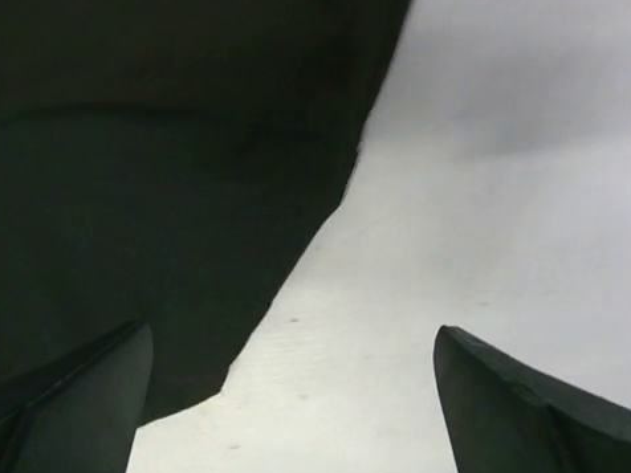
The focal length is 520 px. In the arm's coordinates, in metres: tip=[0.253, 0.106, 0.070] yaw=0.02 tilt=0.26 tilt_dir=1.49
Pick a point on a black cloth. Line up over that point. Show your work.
Black cloth: at (121, 133)
Going straight down, the gripper lands at: (289, 219)
Offset right in the picture ≈ -0.058 m
Offset up in the picture ≈ 0.035 m
Picture right, in the arm's axes = (cos(yaw), sin(yaw)) = (cos(0.02), sin(0.02)) = (1.000, 0.020)
Picture up, in the arm's axes = (-sin(yaw), cos(yaw)) = (-0.020, 1.000)
Move = offset right * picture right + offset up * picture up = -0.058 * (1.000, 0.020) + 0.035 * (-0.020, 1.000) = (-0.059, 0.034) m
New position = tip + move = (0.253, 0.106) + (-0.059, 0.034) = (0.194, 0.140) m
Distance to move = sqrt((-0.059)^2 + 0.034^2) = 0.068 m
Lined up already (within 0.02 m)? 0.068 >= 0.02, so no
